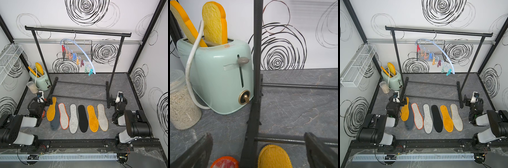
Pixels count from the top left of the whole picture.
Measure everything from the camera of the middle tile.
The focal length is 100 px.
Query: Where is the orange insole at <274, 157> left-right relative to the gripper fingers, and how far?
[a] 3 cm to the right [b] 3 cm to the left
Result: [a]
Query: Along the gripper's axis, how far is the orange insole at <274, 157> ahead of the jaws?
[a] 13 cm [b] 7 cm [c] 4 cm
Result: [c]
